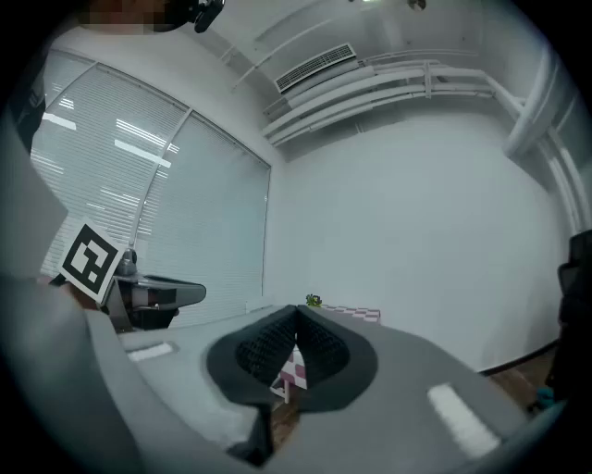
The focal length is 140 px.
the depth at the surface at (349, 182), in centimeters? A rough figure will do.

131 cm

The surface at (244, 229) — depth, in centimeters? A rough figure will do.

124 cm

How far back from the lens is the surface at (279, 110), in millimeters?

1515 mm

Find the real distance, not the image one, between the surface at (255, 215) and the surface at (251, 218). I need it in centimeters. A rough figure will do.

7 cm

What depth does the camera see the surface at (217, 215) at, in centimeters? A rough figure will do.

103 cm

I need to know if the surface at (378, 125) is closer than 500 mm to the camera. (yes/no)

no

